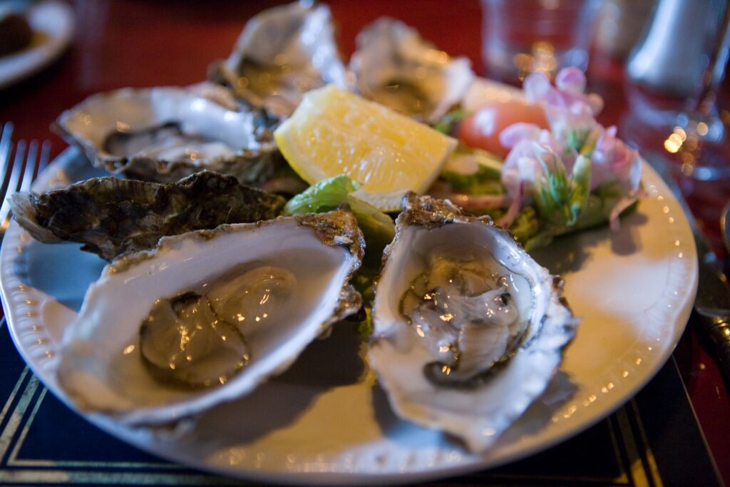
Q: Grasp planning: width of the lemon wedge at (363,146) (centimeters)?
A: Close to 3.5 cm.
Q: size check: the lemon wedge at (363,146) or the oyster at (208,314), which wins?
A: the oyster
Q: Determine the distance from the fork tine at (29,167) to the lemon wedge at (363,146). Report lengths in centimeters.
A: Best guess: 14.4 cm.
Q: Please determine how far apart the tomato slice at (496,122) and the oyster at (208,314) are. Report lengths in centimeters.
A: My estimate is 15.8 cm.
